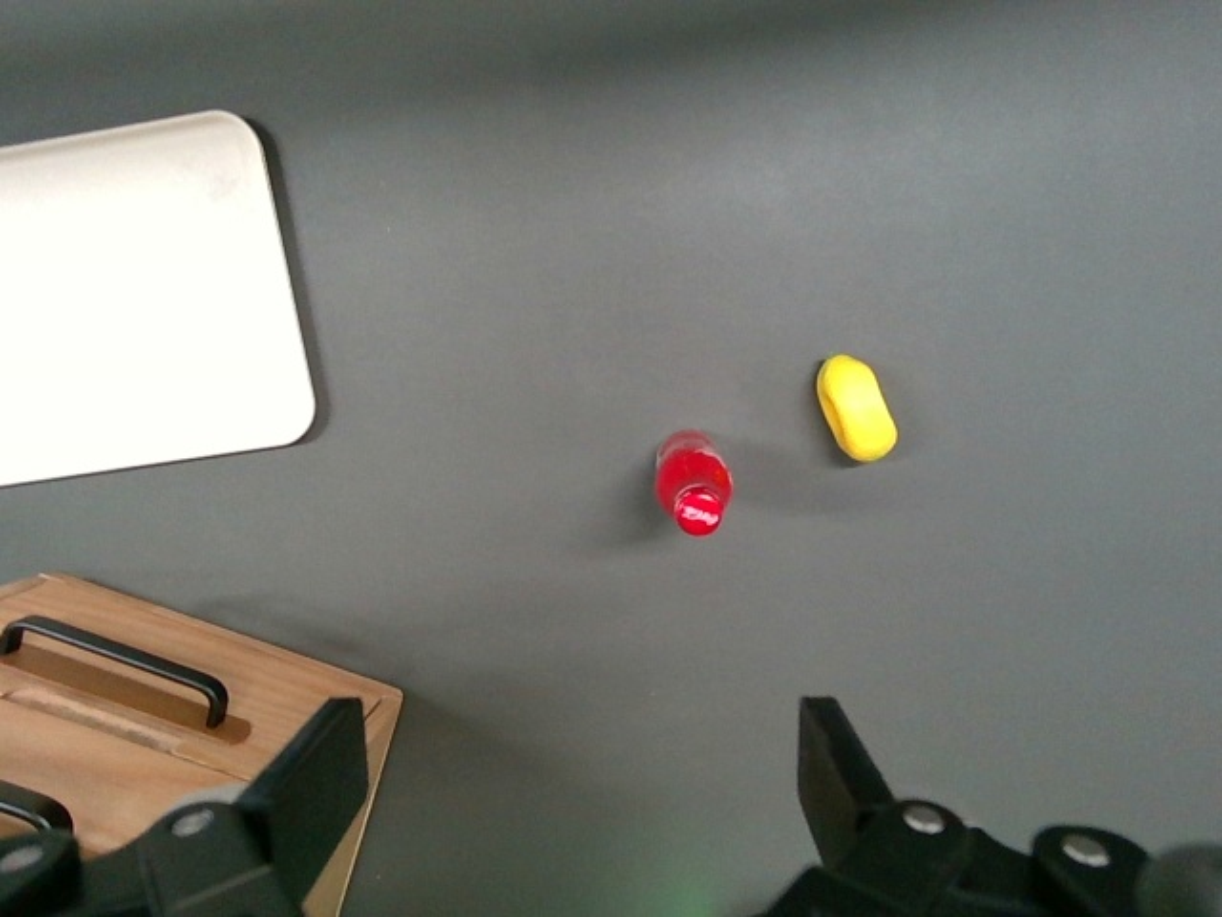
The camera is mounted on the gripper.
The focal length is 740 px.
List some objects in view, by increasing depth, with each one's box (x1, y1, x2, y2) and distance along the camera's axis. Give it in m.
red bottle: [655, 430, 733, 537]; 0.529 m
white tray: [0, 111, 315, 485]; 0.623 m

